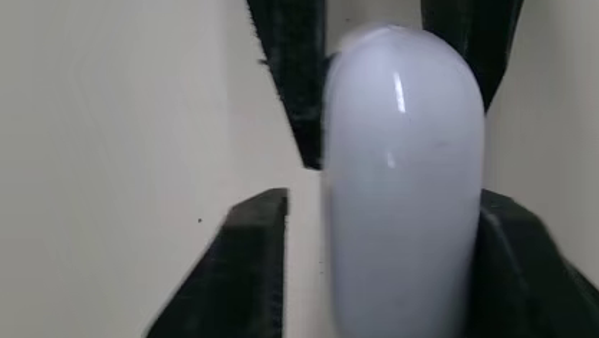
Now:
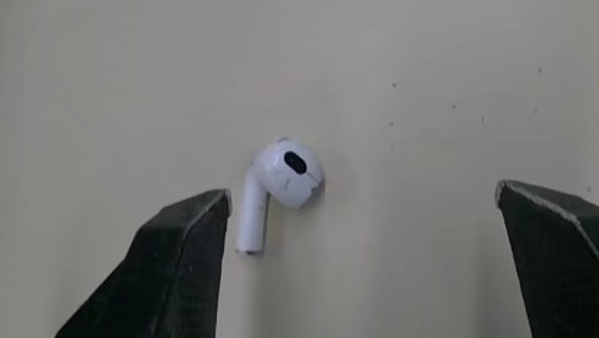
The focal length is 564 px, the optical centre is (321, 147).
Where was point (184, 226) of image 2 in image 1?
on the gripper
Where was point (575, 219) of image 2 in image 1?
on the gripper
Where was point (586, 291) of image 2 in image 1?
on the gripper
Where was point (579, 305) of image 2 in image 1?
on the gripper
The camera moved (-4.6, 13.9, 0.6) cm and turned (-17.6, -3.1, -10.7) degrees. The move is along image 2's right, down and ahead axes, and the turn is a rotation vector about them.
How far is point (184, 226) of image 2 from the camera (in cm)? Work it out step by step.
In image 1: it moves with the camera, so can't triangulate
Estimated depth ≈ 7.9 cm
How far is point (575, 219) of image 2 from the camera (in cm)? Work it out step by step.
In image 1: it moves with the camera, so can't triangulate
Estimated depth ≈ 7.7 cm
